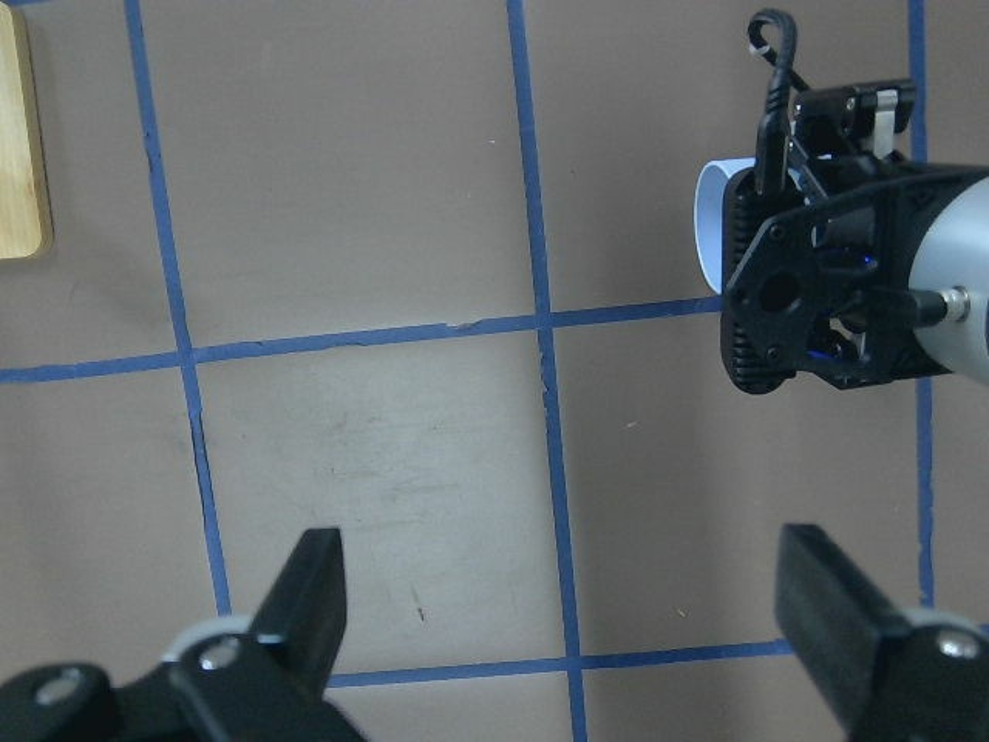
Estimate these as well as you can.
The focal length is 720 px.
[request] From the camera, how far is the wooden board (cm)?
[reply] The camera sees the wooden board at a depth of 46.1 cm.
